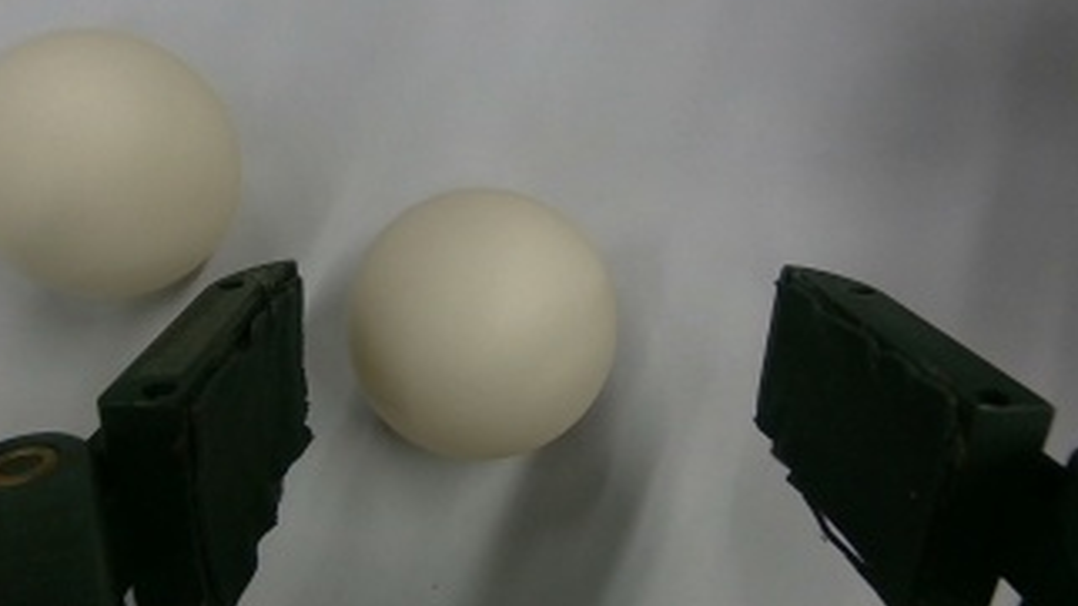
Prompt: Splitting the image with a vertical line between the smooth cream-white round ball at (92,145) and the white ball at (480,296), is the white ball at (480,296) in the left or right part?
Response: Right

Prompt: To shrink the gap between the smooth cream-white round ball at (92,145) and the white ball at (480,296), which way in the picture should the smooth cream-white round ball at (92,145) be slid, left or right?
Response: Right

